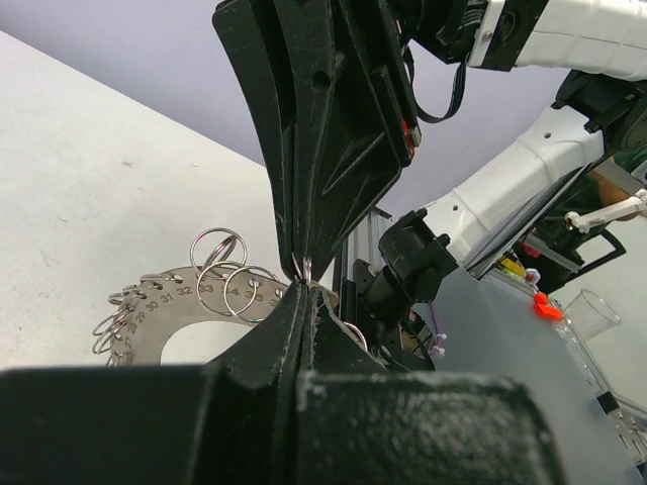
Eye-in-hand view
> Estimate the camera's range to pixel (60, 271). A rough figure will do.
roughly 36 centimetres
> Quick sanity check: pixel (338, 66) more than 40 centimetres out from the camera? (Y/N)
N
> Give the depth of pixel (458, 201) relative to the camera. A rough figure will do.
roughly 45 centimetres
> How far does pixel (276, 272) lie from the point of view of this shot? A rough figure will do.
roughly 52 centimetres
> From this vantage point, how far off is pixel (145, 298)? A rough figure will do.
roughly 19 centimetres
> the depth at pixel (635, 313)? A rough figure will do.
roughly 162 centimetres
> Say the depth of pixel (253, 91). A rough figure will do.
roughly 18 centimetres
